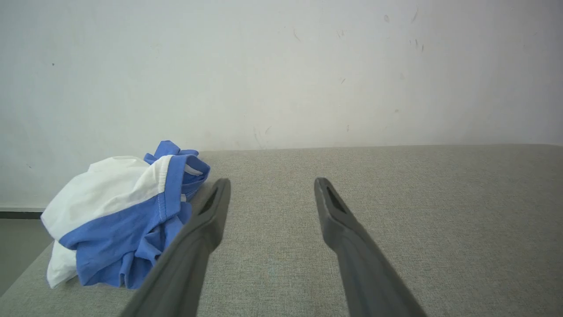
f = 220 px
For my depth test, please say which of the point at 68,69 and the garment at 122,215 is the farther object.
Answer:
point at 68,69
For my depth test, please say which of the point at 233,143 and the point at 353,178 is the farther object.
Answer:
point at 233,143
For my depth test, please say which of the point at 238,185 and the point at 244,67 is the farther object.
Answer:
point at 244,67
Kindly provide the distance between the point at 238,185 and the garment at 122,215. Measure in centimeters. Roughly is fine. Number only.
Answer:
17
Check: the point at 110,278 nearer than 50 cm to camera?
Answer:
Yes
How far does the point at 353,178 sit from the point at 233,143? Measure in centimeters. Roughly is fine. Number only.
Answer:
39
